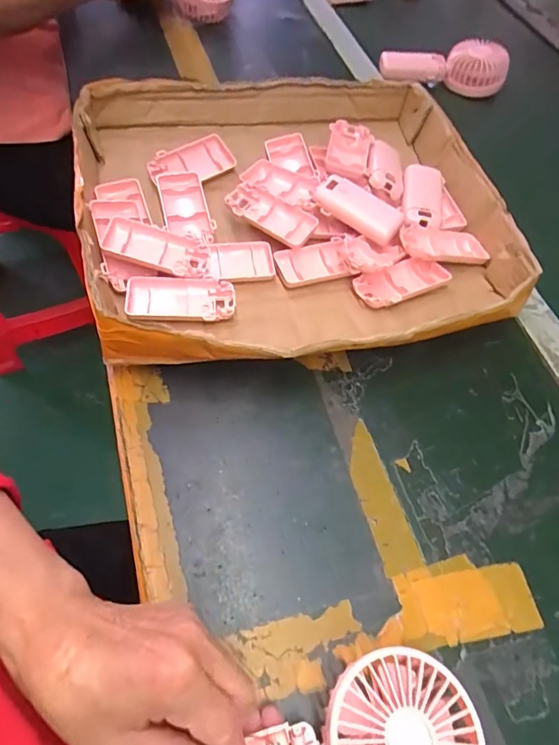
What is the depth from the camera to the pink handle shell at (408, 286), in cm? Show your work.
Edges: (358, 297), (443, 266)
Real size across the view ≈ 8.9 cm
Size in pixels = √((443 − 358)² + (297 − 266)²) = 90 px
Focal length ≈ 470 px
Distance from the camera = focal length × real size ÷ size in pixels = 470 × 8.9 ÷ 90 = 46.5 cm
